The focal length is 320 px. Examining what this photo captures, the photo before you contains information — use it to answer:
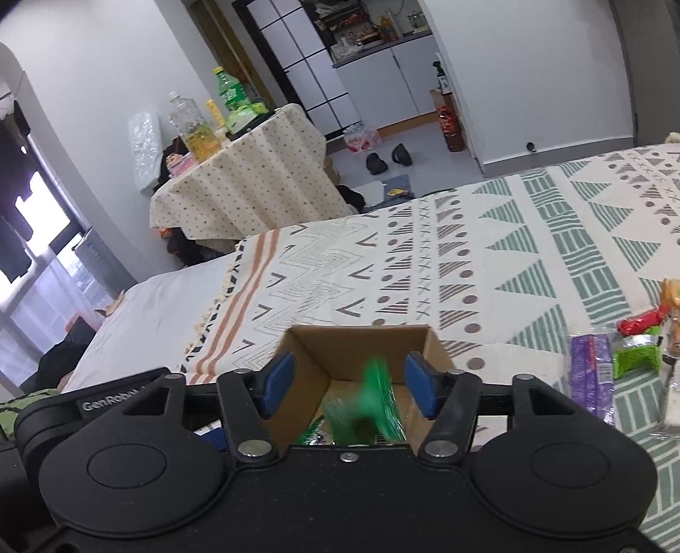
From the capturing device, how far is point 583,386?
0.661 ft

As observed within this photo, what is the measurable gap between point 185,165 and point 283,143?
352 millimetres

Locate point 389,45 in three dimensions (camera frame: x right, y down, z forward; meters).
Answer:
(0.314, -1.845, 1.989)

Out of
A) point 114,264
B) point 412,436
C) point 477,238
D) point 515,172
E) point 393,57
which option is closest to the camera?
point 412,436

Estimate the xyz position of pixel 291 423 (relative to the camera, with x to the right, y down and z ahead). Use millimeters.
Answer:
(-59, 147, 298)

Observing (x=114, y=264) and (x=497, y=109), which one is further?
(x=114, y=264)

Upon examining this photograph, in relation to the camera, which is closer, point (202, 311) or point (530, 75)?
point (202, 311)

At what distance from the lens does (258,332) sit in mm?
522

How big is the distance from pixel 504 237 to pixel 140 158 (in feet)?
5.714

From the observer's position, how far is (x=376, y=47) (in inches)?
80.34

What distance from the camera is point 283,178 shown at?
812 mm

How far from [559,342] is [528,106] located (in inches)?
54.03

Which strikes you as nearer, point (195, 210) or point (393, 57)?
point (195, 210)

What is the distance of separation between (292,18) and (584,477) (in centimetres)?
342.5

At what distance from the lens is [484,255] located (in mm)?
411

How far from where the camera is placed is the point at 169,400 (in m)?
0.071

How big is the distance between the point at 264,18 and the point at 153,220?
2.774 m

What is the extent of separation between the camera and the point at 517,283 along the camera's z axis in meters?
0.348

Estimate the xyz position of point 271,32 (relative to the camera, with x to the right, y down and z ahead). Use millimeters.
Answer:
(-769, -2454, 2370)

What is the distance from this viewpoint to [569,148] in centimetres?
117.1

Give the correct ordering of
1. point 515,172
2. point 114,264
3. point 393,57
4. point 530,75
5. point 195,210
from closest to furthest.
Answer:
point 195,210
point 530,75
point 515,172
point 114,264
point 393,57

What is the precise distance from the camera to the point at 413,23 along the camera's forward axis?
2062 mm

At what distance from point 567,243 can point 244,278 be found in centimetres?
62.0
